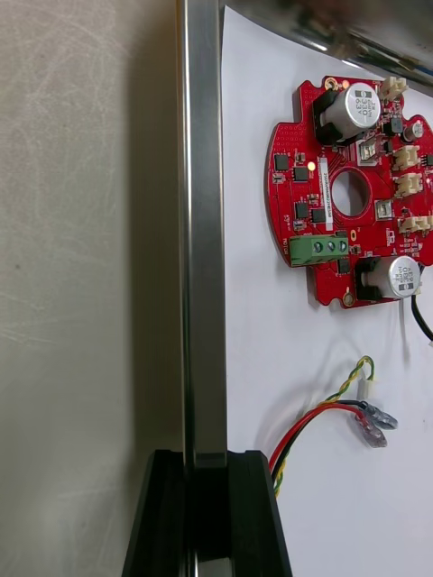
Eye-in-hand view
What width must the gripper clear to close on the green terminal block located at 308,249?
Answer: about 1.1 cm
